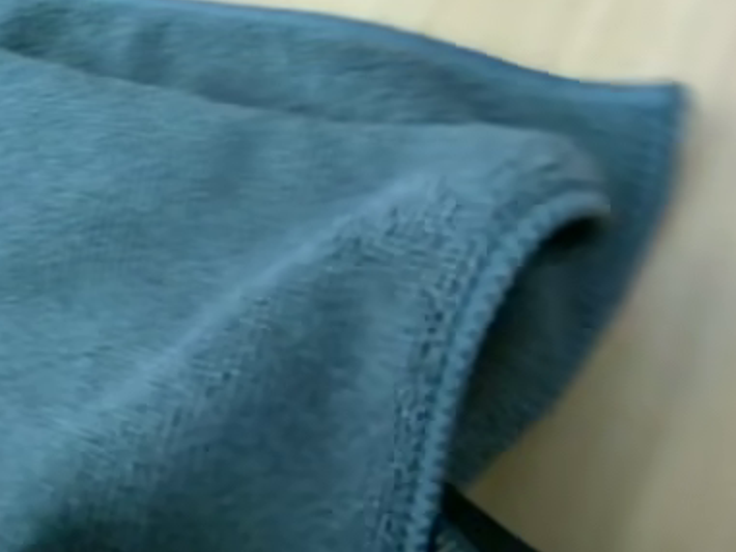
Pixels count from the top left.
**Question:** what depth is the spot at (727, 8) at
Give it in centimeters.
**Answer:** 12.0

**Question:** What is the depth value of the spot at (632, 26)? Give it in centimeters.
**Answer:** 12.4

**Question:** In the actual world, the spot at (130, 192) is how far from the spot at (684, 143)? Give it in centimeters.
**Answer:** 9.9

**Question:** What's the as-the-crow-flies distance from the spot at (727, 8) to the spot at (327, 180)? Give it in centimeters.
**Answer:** 6.6

